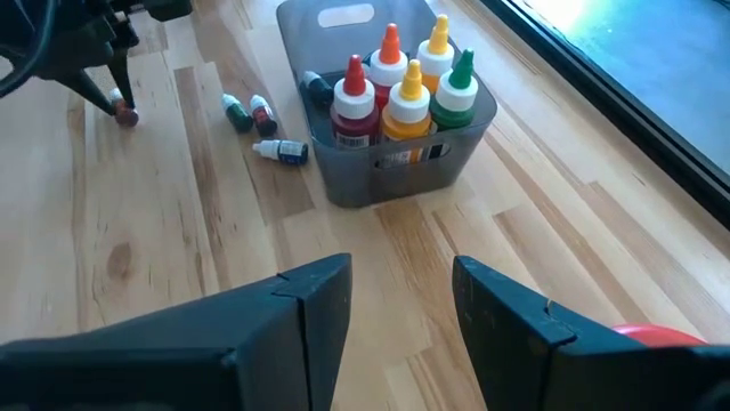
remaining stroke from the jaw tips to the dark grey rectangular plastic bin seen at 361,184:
17.1 centimetres
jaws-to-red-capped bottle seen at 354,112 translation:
left: 2.2 centimetres, up: 2.9 centimetres, forward: 14.6 centimetres
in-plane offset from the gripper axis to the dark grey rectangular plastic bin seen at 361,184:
left: 1.9 centimetres, down: 2.7 centimetres
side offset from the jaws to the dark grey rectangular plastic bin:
left: 1.9 centimetres
